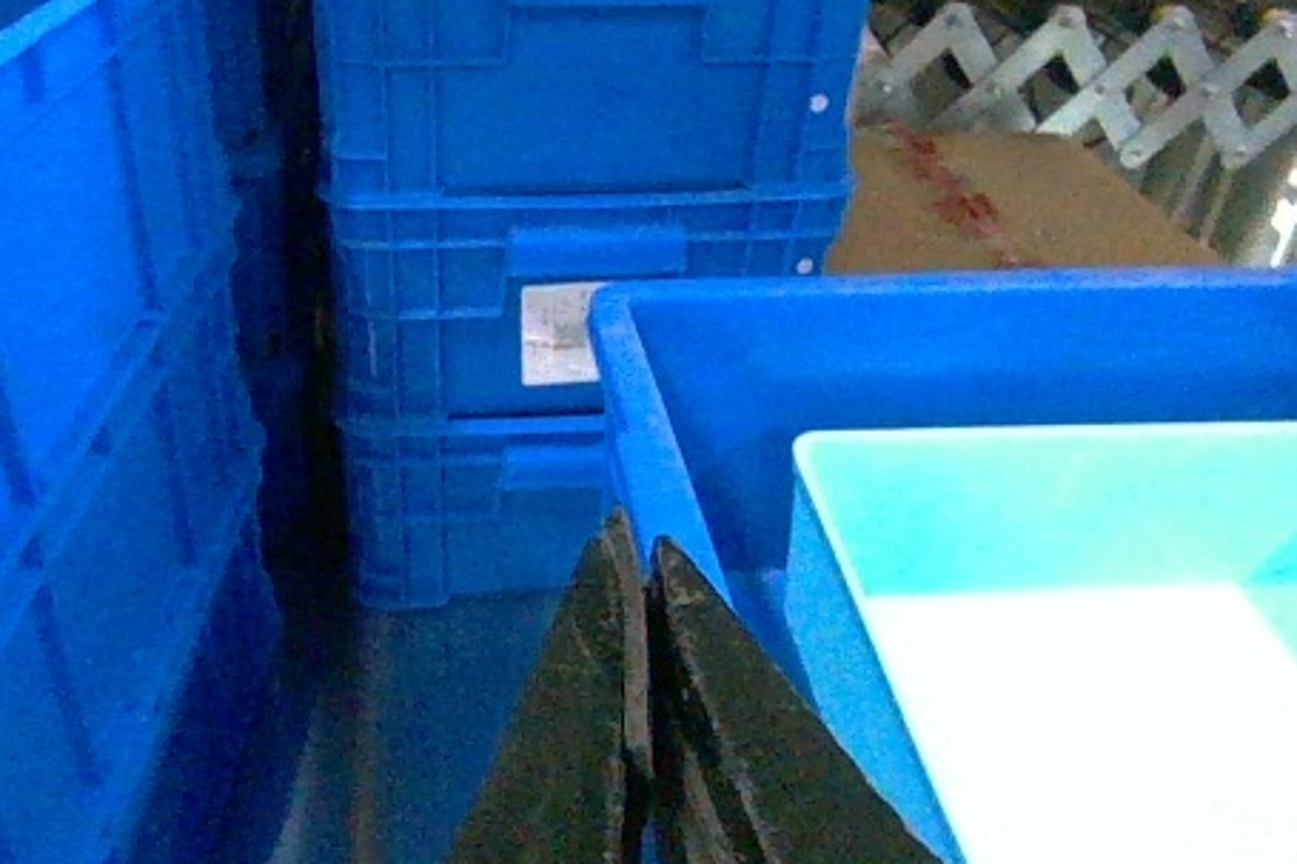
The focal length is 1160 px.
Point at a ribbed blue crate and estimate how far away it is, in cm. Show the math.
Pixel: (505, 55)
Edge pixels: (315, 1), (859, 31)
Size in the image = √((859 - 315)² + (31 - 1)²) = 545 px
Physical size ≈ 29.4 cm
Depth = focal length · physical size / size in the image = 1160 · 29.4 / 545 = 62.6 cm
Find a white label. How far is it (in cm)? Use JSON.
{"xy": [554, 312], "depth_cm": 69.2}
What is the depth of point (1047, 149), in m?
1.08
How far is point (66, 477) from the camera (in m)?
0.43
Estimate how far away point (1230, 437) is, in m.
0.55
